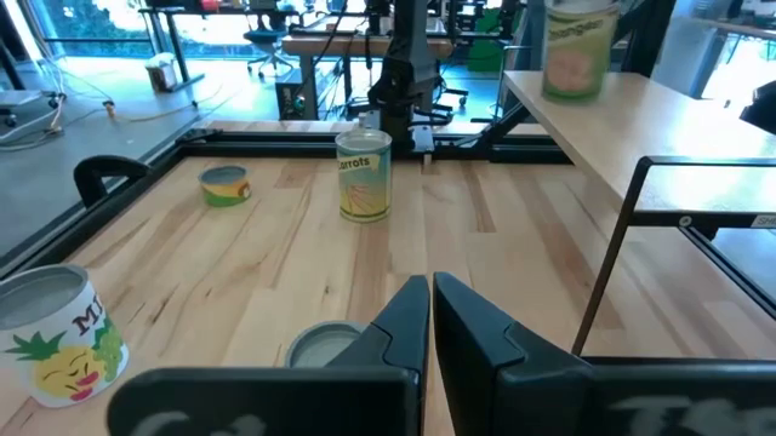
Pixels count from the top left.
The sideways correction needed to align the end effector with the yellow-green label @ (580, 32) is 18 cm right.
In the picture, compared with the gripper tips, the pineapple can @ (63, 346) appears lower.
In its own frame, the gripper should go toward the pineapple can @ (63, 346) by 23 cm left and 11 cm down.
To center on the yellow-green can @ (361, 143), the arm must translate left.
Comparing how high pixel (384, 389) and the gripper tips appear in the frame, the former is lower.
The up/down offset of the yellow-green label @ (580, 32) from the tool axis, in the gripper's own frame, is 10 cm up.
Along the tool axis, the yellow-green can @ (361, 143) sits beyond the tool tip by 37 cm.
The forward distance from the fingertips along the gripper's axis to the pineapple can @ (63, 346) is 12 cm.
